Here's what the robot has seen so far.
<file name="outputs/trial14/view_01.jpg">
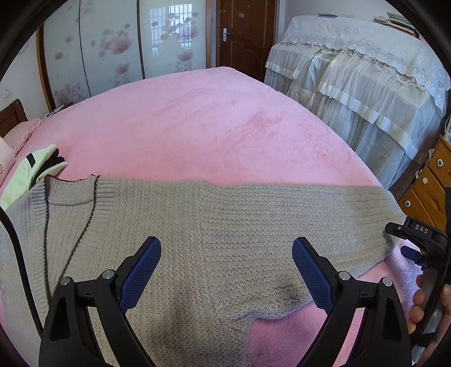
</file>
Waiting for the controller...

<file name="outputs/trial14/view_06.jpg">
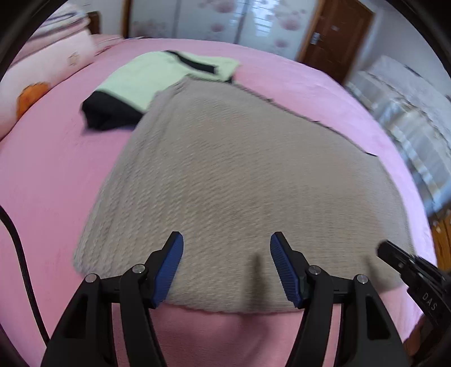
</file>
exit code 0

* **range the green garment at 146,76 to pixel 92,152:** 207mm
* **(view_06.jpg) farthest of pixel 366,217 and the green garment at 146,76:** the green garment at 146,76
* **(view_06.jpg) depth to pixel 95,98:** 203mm
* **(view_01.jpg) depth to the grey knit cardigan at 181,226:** 207mm
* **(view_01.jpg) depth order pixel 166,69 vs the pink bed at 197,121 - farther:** pixel 166,69
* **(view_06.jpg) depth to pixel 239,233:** 157mm
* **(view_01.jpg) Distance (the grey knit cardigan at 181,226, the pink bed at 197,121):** 297mm
